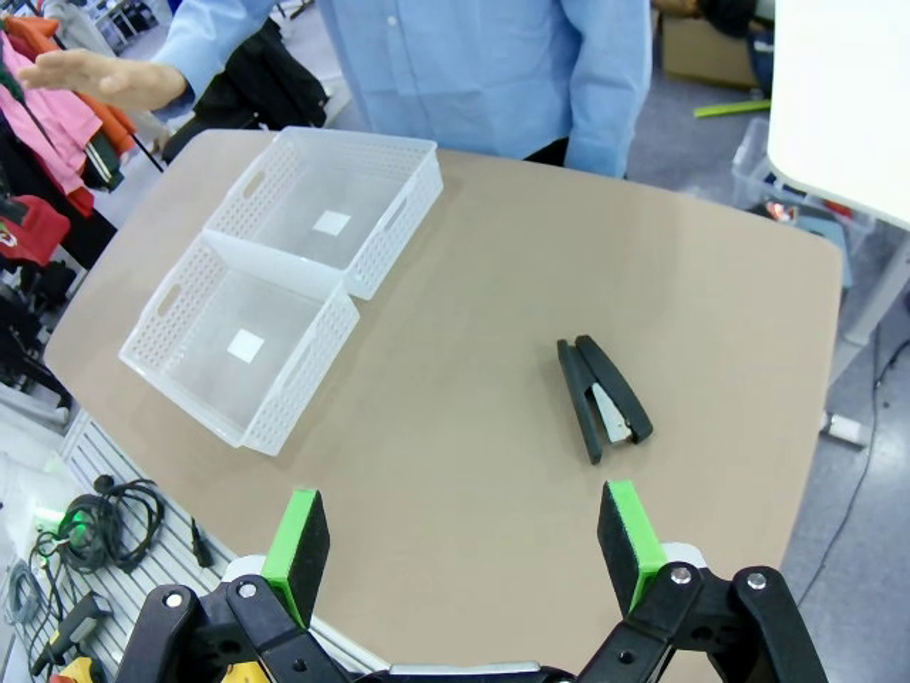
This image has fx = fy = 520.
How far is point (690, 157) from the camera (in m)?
1.73
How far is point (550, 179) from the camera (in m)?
0.62
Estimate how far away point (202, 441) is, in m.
0.59
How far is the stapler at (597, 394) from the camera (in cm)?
47.7
